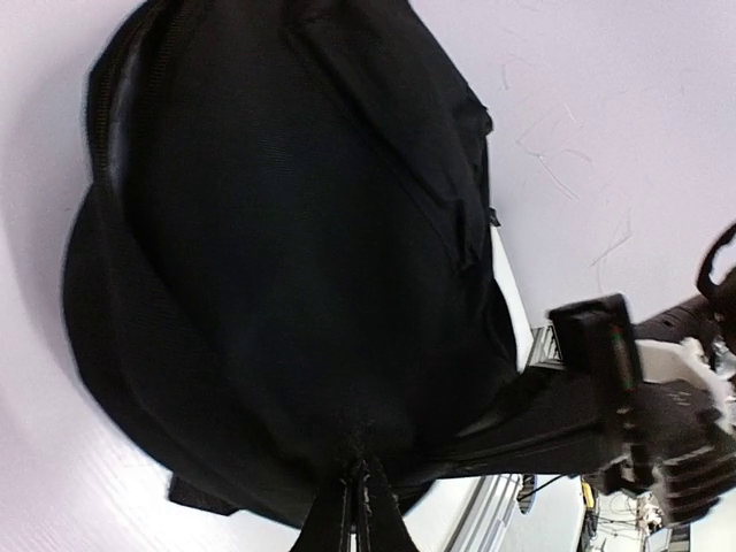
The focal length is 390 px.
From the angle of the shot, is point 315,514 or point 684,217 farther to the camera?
point 684,217

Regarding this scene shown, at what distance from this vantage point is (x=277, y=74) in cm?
23.5

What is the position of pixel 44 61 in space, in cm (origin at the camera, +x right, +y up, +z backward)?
(-18.5, 12.2, -15.6)

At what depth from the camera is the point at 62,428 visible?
136 mm

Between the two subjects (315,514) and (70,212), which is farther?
(70,212)

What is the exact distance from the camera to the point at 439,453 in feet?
0.509

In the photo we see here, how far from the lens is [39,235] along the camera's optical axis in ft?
0.487

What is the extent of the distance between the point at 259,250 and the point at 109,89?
0.400 feet

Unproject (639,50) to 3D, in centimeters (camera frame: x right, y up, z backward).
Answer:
(42.5, 33.0, -42.0)

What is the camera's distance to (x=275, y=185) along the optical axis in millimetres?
222

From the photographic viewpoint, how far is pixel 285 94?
23.7cm

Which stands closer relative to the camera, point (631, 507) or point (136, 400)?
point (136, 400)

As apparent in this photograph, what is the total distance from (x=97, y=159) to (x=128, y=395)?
4.53 inches

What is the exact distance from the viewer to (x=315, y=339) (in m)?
0.218

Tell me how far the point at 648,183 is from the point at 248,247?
1.964ft

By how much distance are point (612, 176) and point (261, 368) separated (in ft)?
1.939

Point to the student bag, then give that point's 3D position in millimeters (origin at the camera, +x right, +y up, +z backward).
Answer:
[286,231], at (-41, 21, -222)

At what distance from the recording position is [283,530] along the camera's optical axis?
208mm
